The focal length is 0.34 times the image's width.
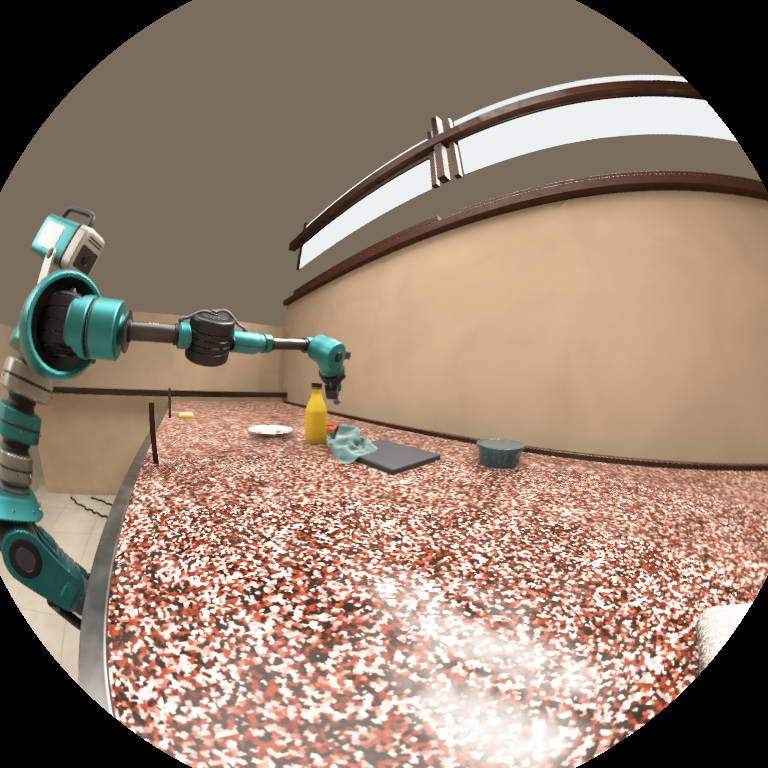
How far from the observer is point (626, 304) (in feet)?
1.85

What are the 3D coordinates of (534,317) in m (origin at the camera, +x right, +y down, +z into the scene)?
(0.557, -0.246, 0.825)

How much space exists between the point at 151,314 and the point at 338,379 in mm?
2143

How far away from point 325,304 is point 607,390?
6.054 feet

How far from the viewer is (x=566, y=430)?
28.80 inches

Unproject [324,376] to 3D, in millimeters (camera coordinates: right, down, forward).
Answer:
(-153, -19, 653)

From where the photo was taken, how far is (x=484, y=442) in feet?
1.99

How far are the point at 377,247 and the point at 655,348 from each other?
146.1cm

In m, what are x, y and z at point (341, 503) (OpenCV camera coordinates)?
(-0.066, 0.184, 0.366)

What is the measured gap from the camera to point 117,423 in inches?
52.05

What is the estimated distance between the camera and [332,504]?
360 mm

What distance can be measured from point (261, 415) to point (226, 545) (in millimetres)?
1081

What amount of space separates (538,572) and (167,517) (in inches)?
17.60

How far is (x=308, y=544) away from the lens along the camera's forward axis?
0.25 metres

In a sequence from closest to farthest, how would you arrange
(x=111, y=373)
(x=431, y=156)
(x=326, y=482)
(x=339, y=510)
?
(x=339, y=510), (x=326, y=482), (x=431, y=156), (x=111, y=373)

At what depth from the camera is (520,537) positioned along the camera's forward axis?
0.838 feet

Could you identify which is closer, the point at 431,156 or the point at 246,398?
the point at 431,156

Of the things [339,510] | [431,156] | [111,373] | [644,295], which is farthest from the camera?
[111,373]

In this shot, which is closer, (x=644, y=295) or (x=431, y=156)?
(x=644, y=295)

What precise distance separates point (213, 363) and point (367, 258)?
1.31 meters

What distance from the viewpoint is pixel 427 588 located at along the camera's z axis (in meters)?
0.18

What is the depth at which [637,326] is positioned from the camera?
1.770 ft

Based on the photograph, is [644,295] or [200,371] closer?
[644,295]
